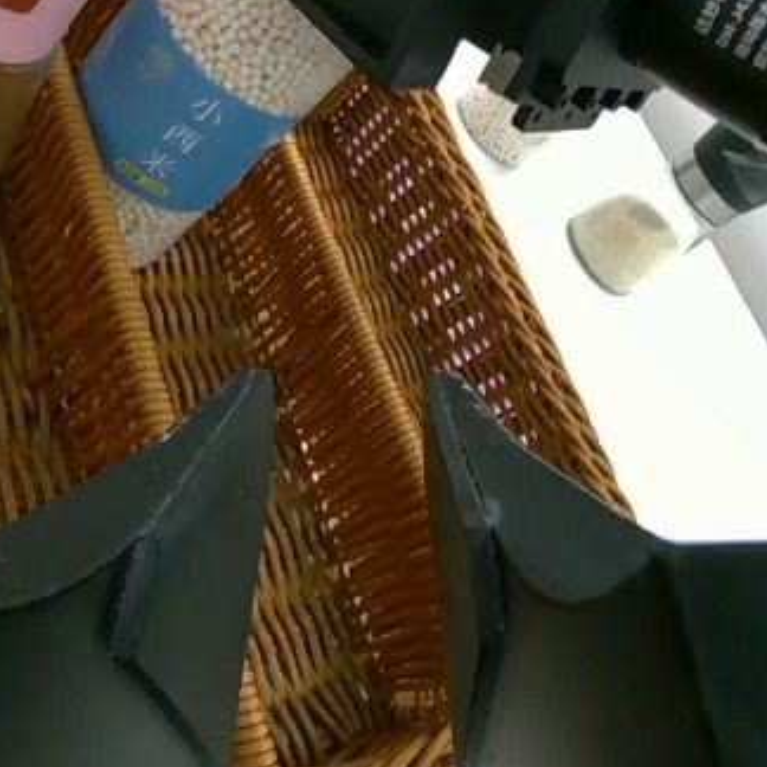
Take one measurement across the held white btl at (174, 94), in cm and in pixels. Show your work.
True span: about 5.5 cm
Opposite edges: (109, 30), (248, 168)
Span in pixels = sqrt((248 - 109)^2 + (168 - 30)^2) = 196 px
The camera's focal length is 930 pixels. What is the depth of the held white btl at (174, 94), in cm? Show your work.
Depth = focal length * true span / span in pixels = 930 * 5.5 / 196 = 26.1 cm
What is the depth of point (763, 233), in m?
0.795
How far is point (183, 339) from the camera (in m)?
0.318
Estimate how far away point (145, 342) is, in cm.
23.5
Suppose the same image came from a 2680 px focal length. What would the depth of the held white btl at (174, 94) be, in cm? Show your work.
Depth = focal length * true span / span in pixels = 2680 * 5.5 / 196 = 75.2 cm
